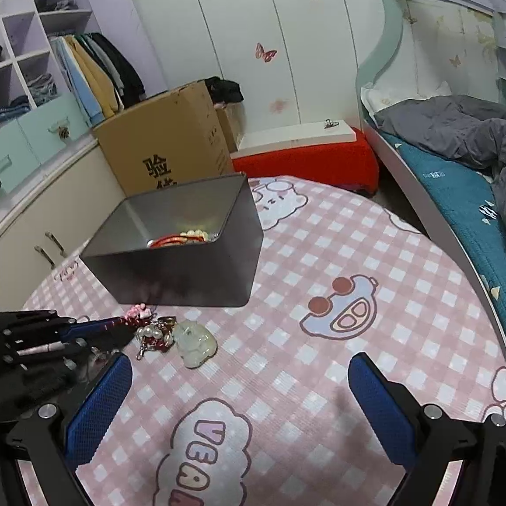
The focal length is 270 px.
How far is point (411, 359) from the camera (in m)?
0.143
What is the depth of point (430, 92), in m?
1.015
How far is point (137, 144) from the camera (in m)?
0.929
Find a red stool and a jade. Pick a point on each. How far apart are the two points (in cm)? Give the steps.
Red stool: pixel (309, 161), depth ≈ 125.2 cm
Jade: pixel (196, 344), depth ≈ 19.6 cm
Gap in the image plane ≈ 75.9 cm
Depth gap = 125.2 - 19.6 = 105.6 cm
Total distance = sqrt(gap in the image plane^2 + depth gap^2) = sqrt(75.9^2 + 105.6^2) = 130.0 cm
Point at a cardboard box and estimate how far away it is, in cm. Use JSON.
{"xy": [161, 143], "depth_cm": 92.5}
